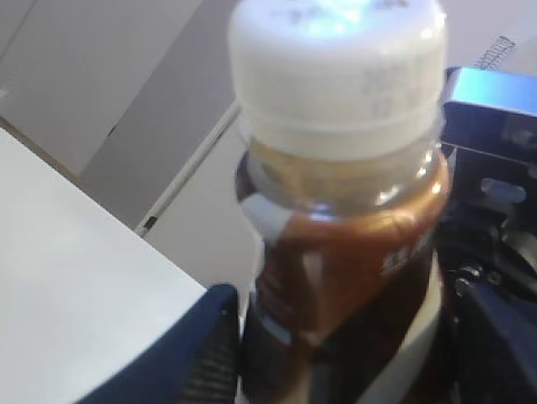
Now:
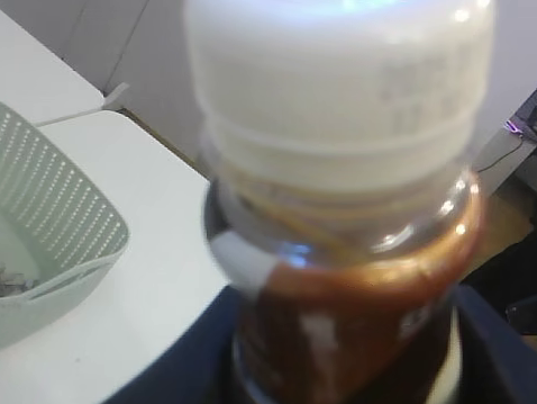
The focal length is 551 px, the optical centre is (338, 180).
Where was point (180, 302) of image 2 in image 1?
[50, 325]
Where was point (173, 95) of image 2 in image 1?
[59, 104]
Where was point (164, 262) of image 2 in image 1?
[35, 283]
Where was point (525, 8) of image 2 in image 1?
hidden
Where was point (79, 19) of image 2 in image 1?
out of view
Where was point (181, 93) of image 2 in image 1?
[68, 103]
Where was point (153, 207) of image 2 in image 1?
[25, 224]
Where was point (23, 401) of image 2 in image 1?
out of view
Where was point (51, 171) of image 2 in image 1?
out of view
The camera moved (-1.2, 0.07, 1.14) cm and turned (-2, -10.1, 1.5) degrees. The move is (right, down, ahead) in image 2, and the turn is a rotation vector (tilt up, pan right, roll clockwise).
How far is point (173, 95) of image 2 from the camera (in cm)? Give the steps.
In image 1: (59, 104)
Lens distortion: small
With the camera's turn undone = (59, 104) rotated by (2, 10.1, -1.5) degrees = (169, 96)
Shift in x = 169 - 173 = -4 px, too small to triangulate
Estimated depth ~ 184.7 cm
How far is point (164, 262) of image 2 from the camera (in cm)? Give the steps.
In image 1: (35, 283)
Lens distortion: small
With the camera's turn undone = (35, 283) rotated by (2, 10.1, -1.5) degrees = (155, 262)
Shift in x = 155 - 164 = -9 px, too small to triangulate
Estimated depth ~ 60.3 cm
